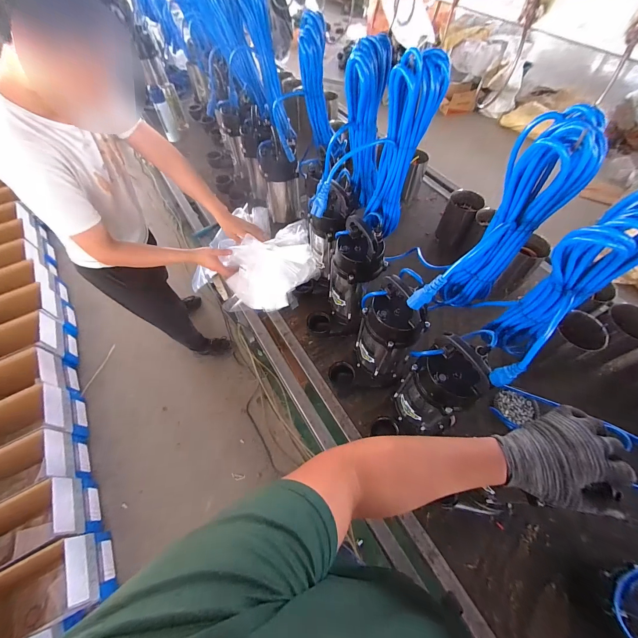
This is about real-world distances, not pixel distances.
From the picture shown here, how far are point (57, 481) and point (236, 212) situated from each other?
4.350ft

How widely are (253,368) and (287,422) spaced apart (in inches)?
15.03

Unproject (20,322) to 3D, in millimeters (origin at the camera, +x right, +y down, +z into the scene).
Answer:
(-1625, 17, 1585)

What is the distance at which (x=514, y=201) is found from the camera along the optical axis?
0.384 meters

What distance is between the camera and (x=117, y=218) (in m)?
0.928

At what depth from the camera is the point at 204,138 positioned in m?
1.553

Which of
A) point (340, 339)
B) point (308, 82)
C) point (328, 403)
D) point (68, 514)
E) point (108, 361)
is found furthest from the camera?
point (108, 361)

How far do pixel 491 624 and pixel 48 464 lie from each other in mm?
1620

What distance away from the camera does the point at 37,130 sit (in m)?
0.656

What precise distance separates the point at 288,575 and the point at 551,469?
14.49 inches

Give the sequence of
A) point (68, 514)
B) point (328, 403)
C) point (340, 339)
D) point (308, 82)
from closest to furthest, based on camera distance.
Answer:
1. point (308, 82)
2. point (328, 403)
3. point (340, 339)
4. point (68, 514)

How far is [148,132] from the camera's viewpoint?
0.856m

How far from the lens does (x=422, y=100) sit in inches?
17.35

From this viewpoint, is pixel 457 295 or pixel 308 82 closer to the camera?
pixel 457 295

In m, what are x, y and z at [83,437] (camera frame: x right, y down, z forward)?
(-1.216, 0.611, 1.504)

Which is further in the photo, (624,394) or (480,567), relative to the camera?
(624,394)

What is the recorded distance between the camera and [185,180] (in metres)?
0.933

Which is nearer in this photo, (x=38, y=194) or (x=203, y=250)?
(x=38, y=194)

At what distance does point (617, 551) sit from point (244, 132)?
1.474 meters

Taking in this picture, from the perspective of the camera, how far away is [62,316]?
1744 millimetres

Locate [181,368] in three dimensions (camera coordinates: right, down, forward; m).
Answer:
(-0.817, 0.296, 1.727)

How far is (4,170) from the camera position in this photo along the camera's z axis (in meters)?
0.660

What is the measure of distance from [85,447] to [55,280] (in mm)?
1144
